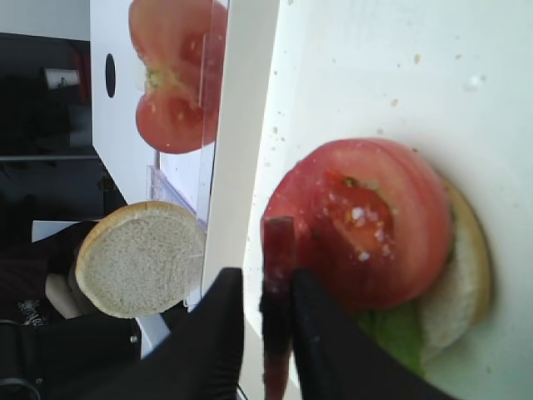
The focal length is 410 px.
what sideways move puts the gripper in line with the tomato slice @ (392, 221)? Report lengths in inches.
Right 1.5 in
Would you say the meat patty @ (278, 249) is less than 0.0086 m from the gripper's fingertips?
No
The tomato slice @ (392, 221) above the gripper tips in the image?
Yes
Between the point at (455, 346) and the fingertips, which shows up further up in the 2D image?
The fingertips
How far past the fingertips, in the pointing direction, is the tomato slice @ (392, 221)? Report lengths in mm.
11 mm
